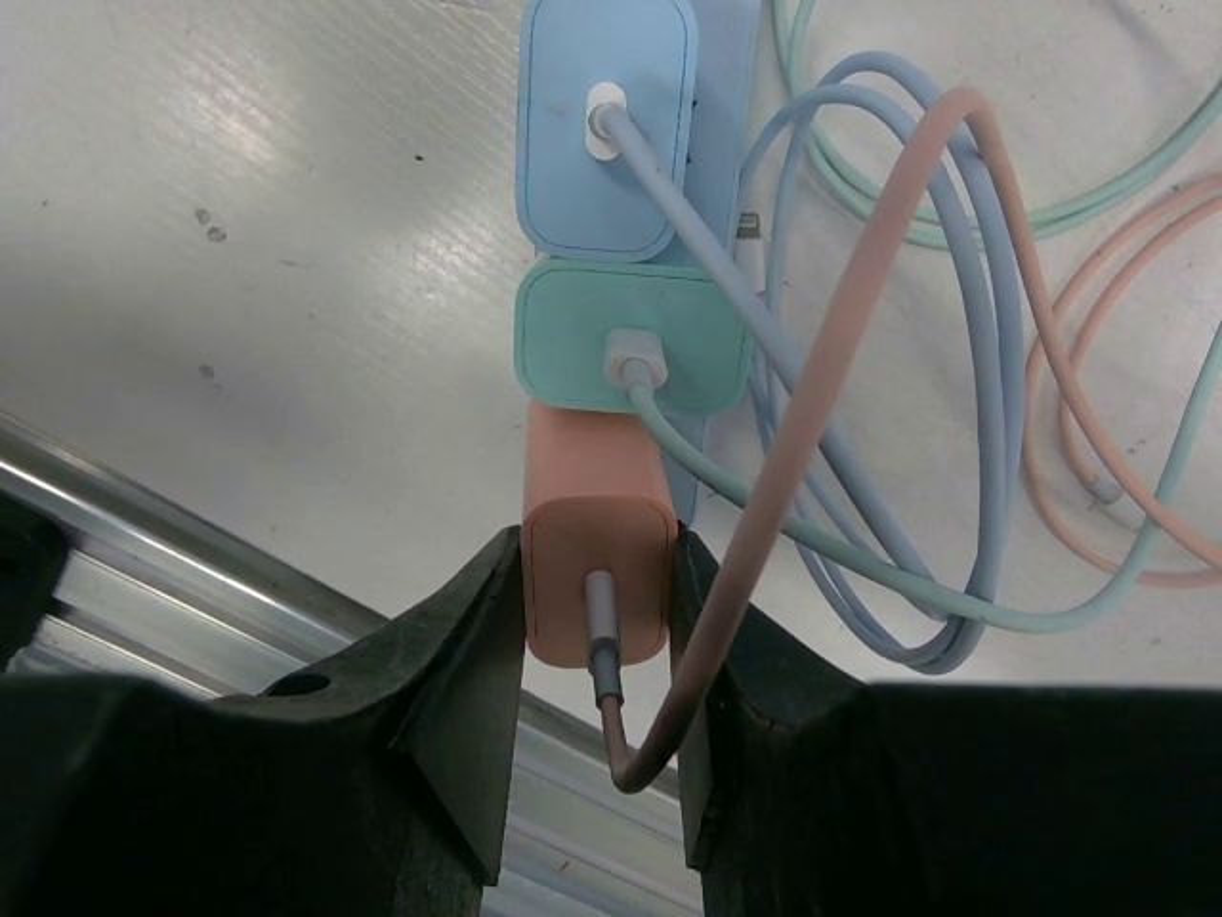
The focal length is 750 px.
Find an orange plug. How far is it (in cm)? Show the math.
Pixel: (596, 554)
Edges: (522, 532), (674, 539)
Size in the image = √((674 − 522)² + (539 − 532)²) = 152 px
Real size ≈ 2.6 cm
Depth = focal length × real size / size in the image = 750 × 2.6 / 152 = 12.8 cm
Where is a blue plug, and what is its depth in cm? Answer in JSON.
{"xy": [608, 127], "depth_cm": 9.8}
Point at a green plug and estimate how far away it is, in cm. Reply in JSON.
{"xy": [636, 341], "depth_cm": 12.6}
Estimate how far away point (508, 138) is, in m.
0.183
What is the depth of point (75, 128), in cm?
18.2
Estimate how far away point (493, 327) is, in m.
0.202
